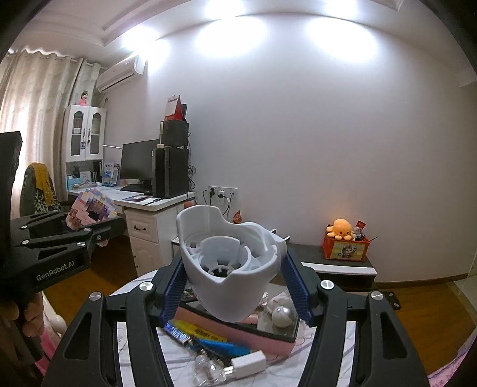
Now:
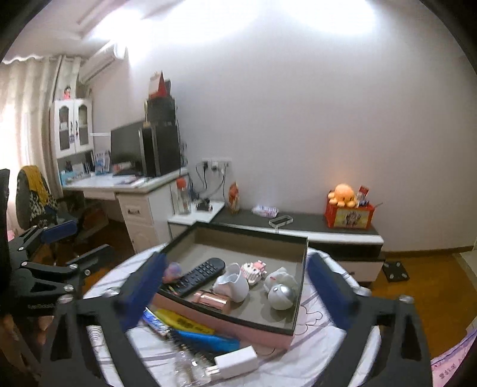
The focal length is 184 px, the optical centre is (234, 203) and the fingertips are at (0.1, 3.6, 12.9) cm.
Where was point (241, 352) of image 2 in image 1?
[252, 355]
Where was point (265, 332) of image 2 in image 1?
[271, 340]
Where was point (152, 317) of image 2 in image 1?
[172, 327]
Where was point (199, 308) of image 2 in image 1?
[215, 319]
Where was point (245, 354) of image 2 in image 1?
[255, 357]
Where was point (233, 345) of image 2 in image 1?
[245, 350]
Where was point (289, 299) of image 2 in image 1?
[289, 317]
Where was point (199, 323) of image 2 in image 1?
[214, 333]
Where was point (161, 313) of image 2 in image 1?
[180, 324]
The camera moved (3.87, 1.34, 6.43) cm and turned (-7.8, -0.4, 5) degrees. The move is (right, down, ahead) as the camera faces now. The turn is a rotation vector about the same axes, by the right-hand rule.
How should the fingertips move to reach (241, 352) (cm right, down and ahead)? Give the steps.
In image 1: (252, 355)
Lens distortion: too large to triangulate
Estimated depth ≈ 17.0 cm
Right of the camera ≈ 0.8 cm
Down from the camera ≈ 18.1 cm
From the fingertips = (right, down, depth) − fingertips = (0.8, 18.1, 17.0) − (0.1, 3.6, 12.9) = (0.7, 14.5, 4.1) cm
If I closed now, would that point be between the fingertips? no
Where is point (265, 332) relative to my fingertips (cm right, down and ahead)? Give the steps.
In image 1: (271, 340)
Lens distortion: too large to triangulate
Estimated depth ≈ 18.9 cm
Right of the camera ≈ 3.9 cm
Down from the camera ≈ 16.3 cm
From the fingertips = (right, down, depth) − fingertips = (3.9, 16.3, 18.9) − (0.1, 3.6, 12.9) = (3.8, 12.7, 6.0) cm
If I closed now, would that point be between the fingertips? no
